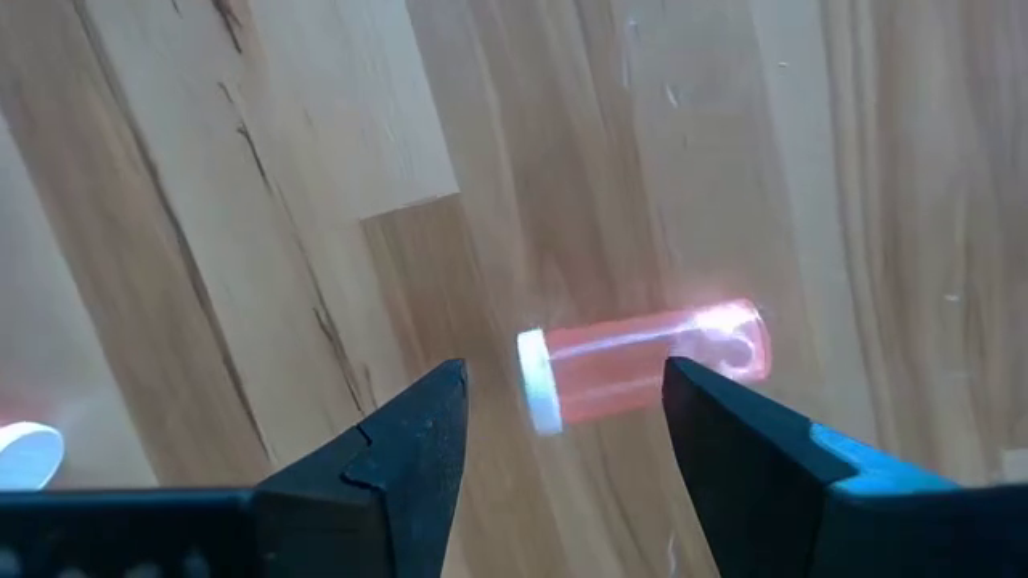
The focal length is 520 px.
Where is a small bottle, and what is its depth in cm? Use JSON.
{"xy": [643, 365], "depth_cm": 14.3}
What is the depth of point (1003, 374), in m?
0.144
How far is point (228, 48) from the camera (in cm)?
14.8
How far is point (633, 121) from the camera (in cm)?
14.1
